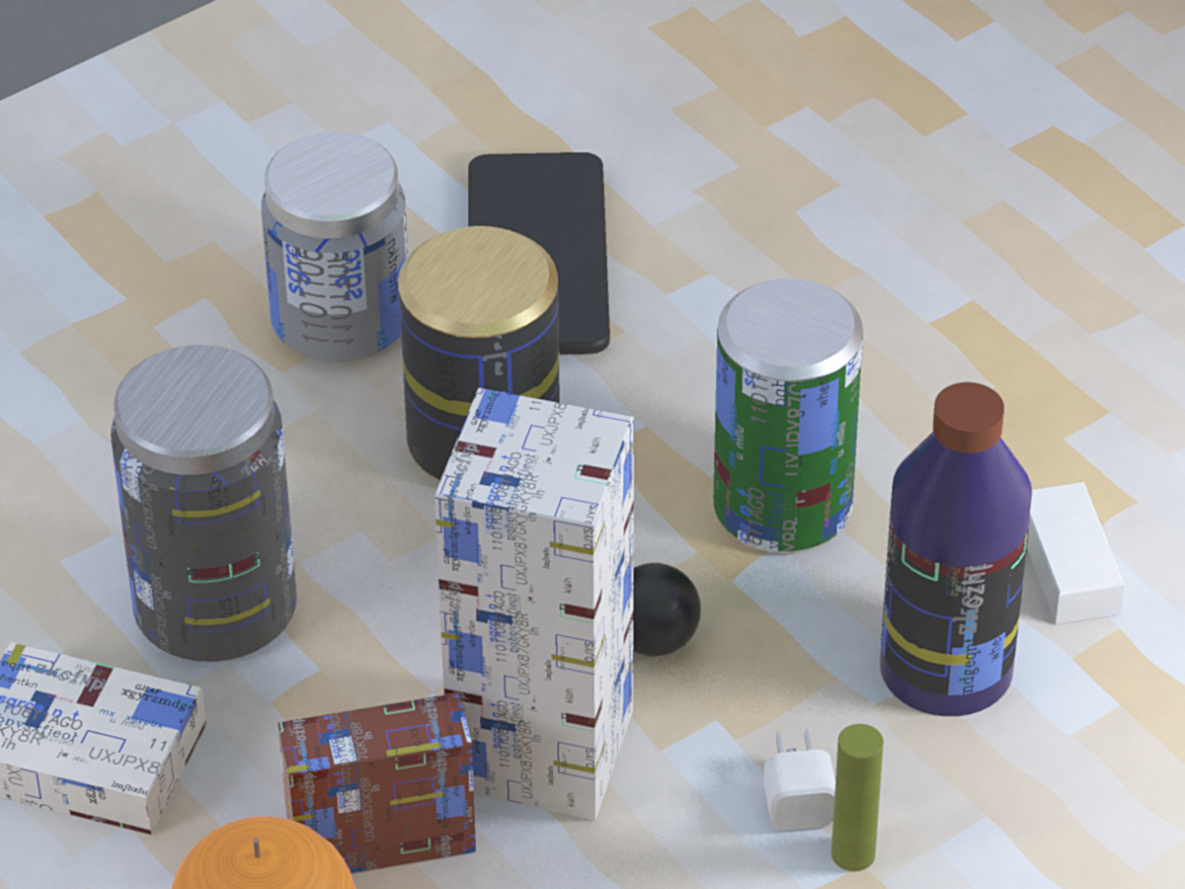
<question>How far off is the box located at [539, 597] from whoever took this picture in feet? Just the number.</question>
<answer>5.5</answer>
<question>Give an estimate of the distance between the box located at [539, 597] and the jar located at [203, 503]. In feet, please. Just the number.</question>
<answer>0.6</answer>
<question>Is the can located at [786, 414] less than 4 feet out from the lens? Yes or no?</question>
<answer>No</answer>
<question>What's the z-distance of the surface at [864, 87] from the camera in feet? Just the number.</question>
<answer>7.0</answer>
<question>Report the depth value at the ball located at [663, 609]. In feet, please. Just the number.</question>
<answer>6.0</answer>
<question>More than 2.7 feet between the camera and the surface at [123, 747]? Yes or no?</question>
<answer>Yes</answer>
